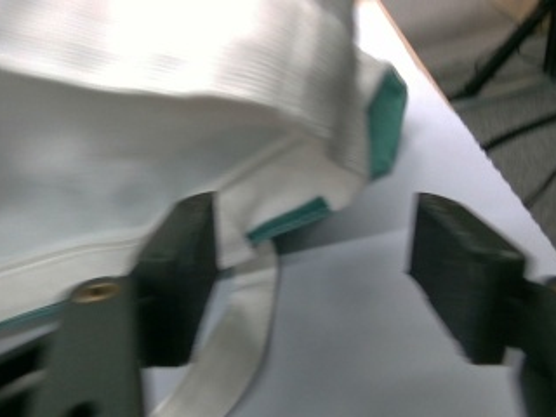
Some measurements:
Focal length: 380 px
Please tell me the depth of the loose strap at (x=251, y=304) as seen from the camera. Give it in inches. 7.1 inches.
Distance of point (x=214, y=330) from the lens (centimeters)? 17.8 centimeters.
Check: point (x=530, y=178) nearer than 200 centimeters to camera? Yes.
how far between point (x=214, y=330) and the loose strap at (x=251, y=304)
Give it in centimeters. 2.1 centimeters.
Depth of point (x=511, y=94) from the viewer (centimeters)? 127.9 centimeters.
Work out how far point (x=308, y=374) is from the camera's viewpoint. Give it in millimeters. 148 millimeters.
